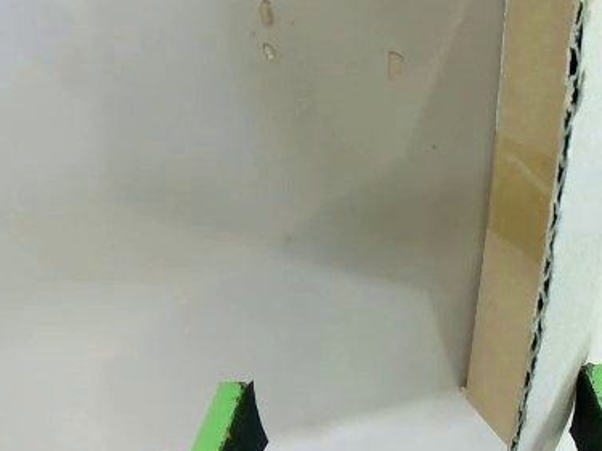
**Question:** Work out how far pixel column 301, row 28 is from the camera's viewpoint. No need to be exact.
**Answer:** 0.22 meters

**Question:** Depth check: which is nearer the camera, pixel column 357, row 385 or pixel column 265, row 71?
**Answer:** Pixel column 265, row 71

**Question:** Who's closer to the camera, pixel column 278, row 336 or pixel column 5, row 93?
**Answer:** Pixel column 5, row 93

